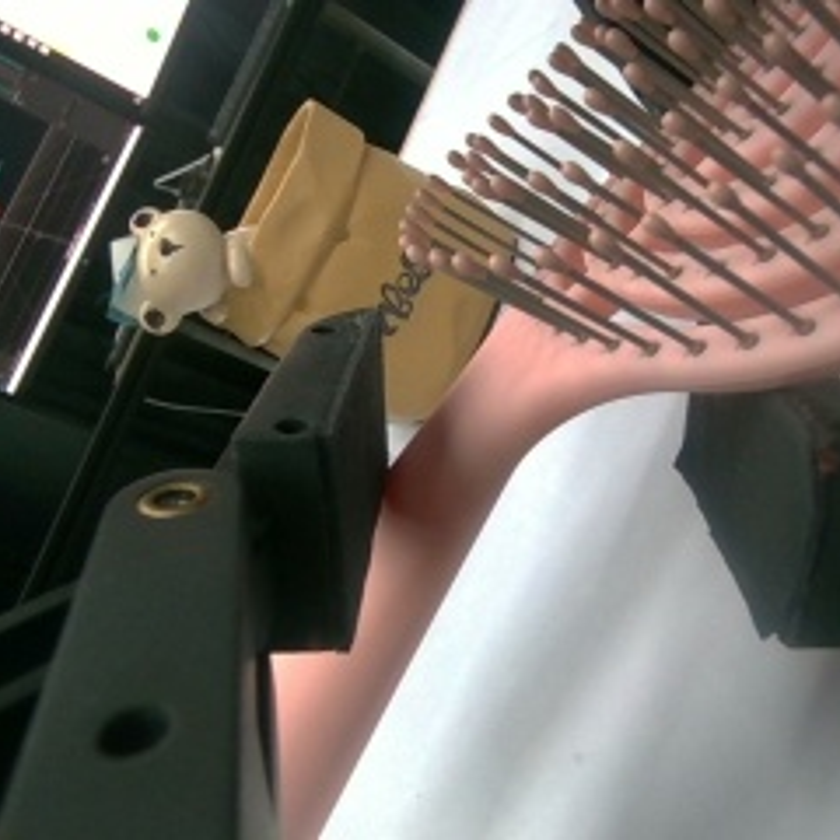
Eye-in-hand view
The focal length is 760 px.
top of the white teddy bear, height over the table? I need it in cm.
10.3 centimeters
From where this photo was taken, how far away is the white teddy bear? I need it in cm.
20.4 centimeters
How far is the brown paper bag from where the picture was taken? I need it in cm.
21.7 centimeters
